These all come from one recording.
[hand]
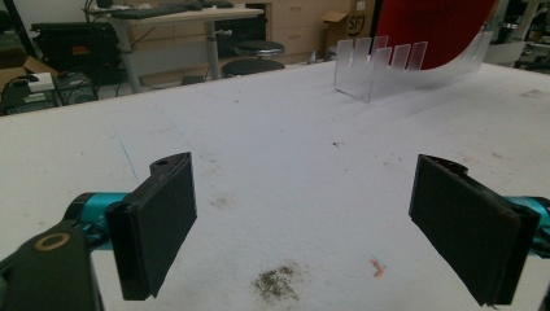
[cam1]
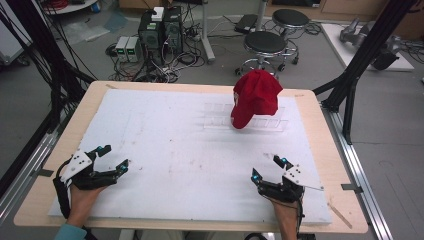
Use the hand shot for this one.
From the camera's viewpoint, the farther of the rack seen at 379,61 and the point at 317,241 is the rack seen at 379,61.
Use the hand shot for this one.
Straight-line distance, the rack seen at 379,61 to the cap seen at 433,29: 0.11 meters.
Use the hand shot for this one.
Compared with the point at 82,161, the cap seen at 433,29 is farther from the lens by 0.13 meters.
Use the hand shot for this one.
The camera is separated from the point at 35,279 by 0.05 meters.
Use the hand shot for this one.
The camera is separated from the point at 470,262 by 0.07 meters.
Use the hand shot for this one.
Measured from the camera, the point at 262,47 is 1.76 meters away.
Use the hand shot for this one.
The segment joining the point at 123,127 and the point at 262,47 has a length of 1.60 meters.
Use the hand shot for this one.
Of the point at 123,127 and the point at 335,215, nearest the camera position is the point at 335,215.
